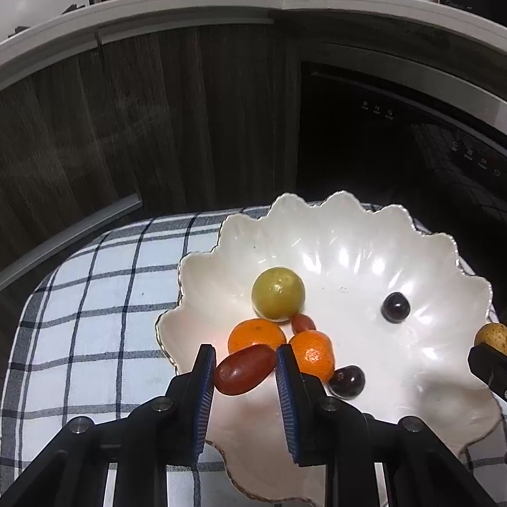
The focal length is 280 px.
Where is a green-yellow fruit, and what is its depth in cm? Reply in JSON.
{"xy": [278, 300], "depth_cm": 22.8}
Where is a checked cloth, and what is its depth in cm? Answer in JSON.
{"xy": [92, 318], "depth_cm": 26.6}
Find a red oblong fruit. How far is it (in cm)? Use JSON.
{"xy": [244, 369], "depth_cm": 11.1}
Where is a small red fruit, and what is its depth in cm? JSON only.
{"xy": [303, 323], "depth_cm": 23.1}
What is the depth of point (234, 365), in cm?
11.2
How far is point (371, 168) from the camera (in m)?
0.49
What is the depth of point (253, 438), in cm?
17.5
